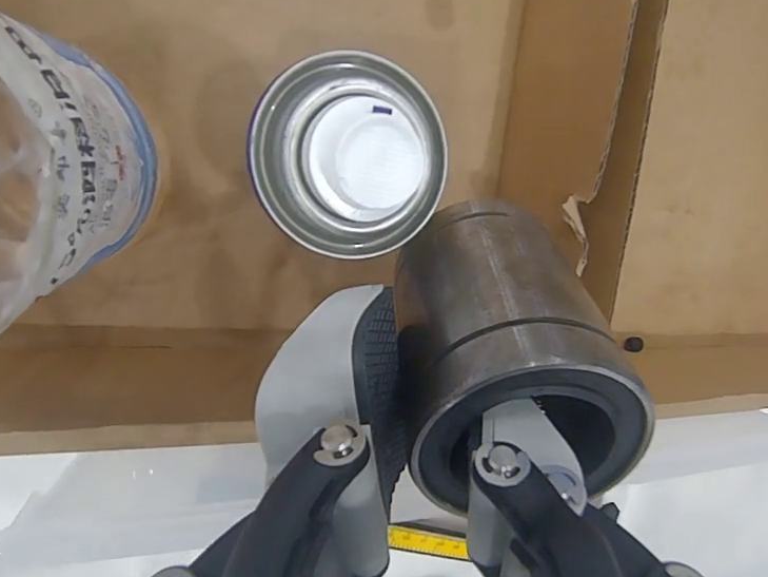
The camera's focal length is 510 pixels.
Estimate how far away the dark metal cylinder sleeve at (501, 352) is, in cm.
11.7
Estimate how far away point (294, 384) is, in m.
0.11
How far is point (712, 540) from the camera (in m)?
0.26
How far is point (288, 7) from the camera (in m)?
0.17
